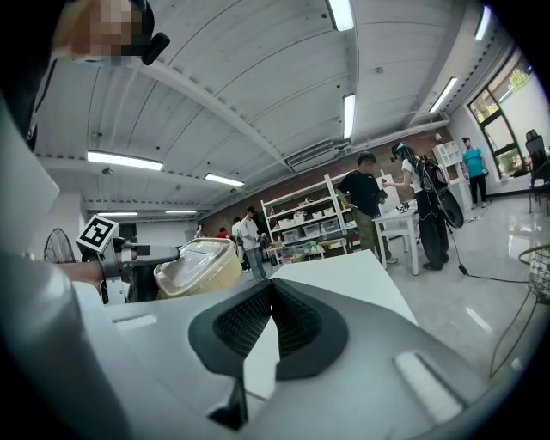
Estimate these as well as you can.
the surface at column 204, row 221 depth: 225.3 inches.
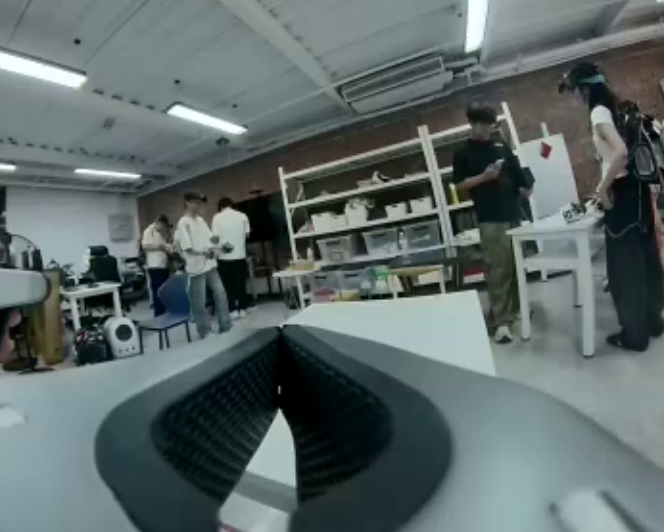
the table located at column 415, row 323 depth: 30.9 inches.
